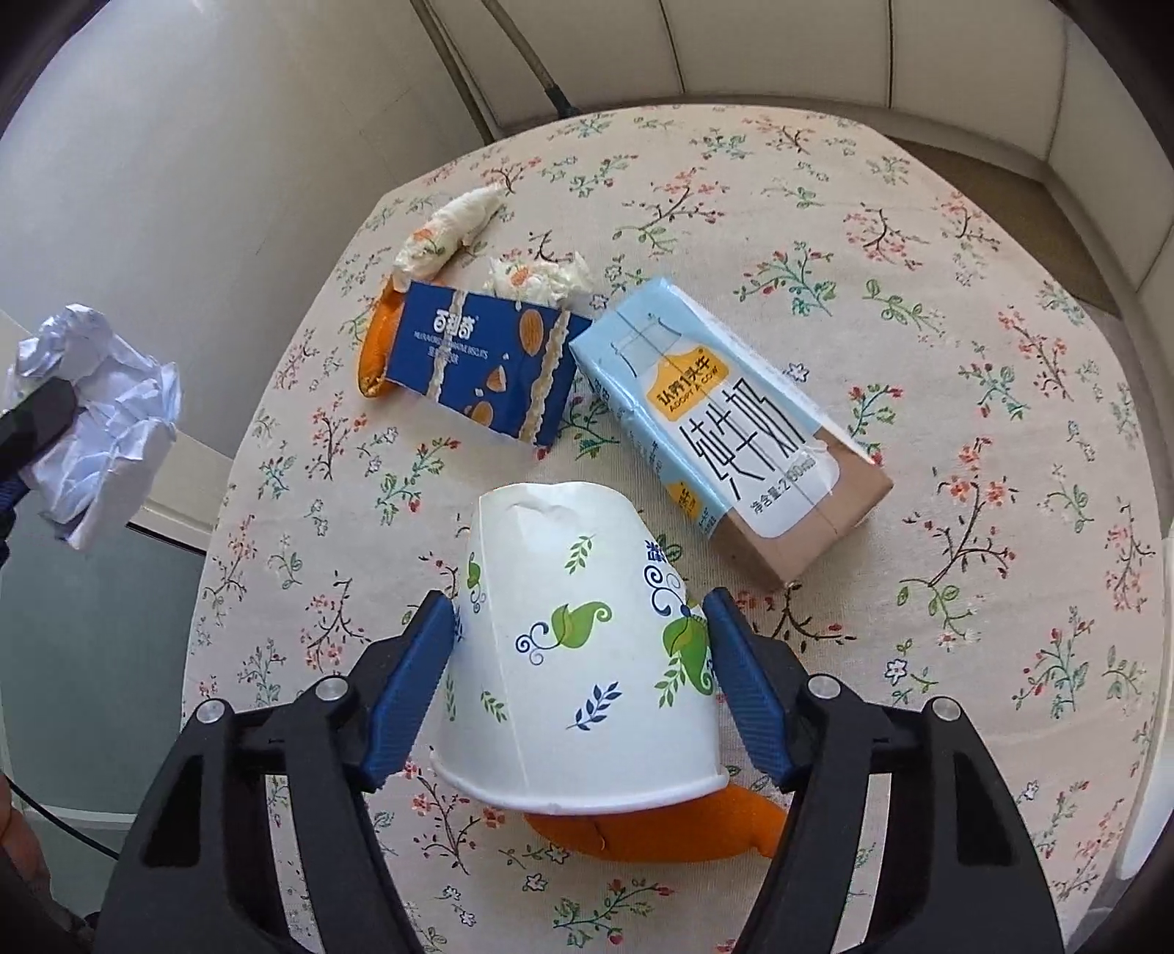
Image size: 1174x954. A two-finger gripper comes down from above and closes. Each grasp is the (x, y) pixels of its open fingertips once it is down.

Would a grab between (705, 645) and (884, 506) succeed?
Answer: No

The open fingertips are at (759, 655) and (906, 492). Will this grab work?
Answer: No

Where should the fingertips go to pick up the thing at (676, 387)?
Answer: [[618, 509], [785, 364]]

